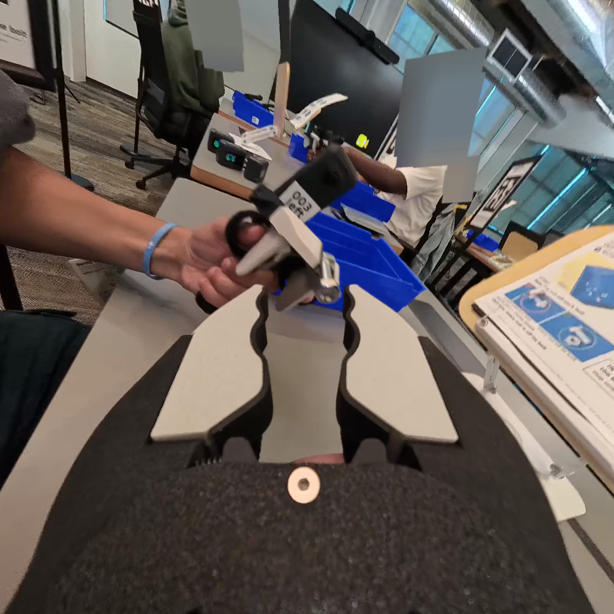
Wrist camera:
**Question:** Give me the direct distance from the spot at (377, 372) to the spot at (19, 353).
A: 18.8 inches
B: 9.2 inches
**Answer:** A

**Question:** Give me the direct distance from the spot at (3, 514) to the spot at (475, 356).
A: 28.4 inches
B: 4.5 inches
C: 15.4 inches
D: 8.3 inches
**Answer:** A

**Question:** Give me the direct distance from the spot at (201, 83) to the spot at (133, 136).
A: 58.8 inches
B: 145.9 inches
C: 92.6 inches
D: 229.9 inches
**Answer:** A

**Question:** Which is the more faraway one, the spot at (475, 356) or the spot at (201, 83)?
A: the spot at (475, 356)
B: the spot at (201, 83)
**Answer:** B

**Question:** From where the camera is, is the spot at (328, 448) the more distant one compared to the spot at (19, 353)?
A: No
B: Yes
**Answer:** A

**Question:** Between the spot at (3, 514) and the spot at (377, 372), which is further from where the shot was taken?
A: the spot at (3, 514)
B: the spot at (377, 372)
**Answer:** A

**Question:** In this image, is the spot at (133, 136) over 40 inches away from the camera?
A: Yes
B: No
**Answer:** A

